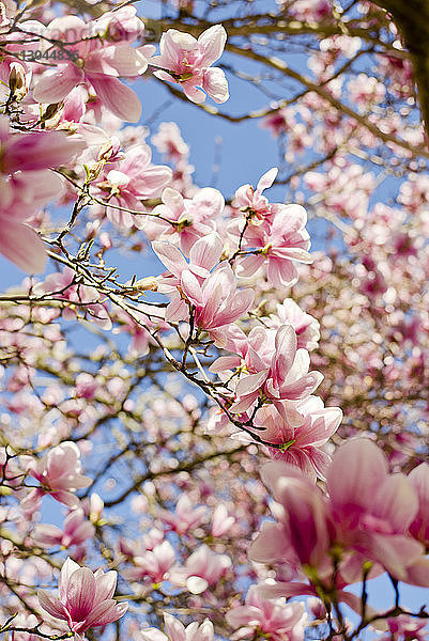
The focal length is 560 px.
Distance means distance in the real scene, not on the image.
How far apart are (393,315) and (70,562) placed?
2742mm

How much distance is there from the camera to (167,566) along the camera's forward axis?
1.72 meters

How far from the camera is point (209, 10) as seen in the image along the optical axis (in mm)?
2141

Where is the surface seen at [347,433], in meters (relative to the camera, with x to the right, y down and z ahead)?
(0.73, 0.62, 3.06)

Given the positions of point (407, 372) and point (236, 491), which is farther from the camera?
point (236, 491)

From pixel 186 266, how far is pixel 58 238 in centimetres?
28

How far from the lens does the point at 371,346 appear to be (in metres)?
3.90

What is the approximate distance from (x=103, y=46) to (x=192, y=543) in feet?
7.24

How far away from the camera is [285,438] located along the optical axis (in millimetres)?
925

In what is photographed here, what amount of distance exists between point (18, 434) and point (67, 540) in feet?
5.63

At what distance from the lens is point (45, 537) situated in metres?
1.58

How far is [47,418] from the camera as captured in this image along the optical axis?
2939mm

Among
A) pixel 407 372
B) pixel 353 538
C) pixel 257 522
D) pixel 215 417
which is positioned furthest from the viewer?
pixel 257 522

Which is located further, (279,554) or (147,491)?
(147,491)

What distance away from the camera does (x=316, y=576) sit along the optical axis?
22.2 inches

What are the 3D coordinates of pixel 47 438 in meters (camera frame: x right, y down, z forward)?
(-0.54, 0.38, 1.81)

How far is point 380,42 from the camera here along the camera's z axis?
6.50 feet

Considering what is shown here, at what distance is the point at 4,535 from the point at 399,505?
1.71 meters

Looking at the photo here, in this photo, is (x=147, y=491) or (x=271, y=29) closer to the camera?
(x=271, y=29)

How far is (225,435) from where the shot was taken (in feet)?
9.00

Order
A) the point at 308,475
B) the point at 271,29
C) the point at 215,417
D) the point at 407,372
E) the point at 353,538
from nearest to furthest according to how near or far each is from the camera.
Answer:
the point at 353,538 → the point at 308,475 → the point at 215,417 → the point at 271,29 → the point at 407,372

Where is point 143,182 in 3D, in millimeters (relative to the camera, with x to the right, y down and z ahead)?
(-153, -300, 1210)

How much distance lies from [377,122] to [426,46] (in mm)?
3400
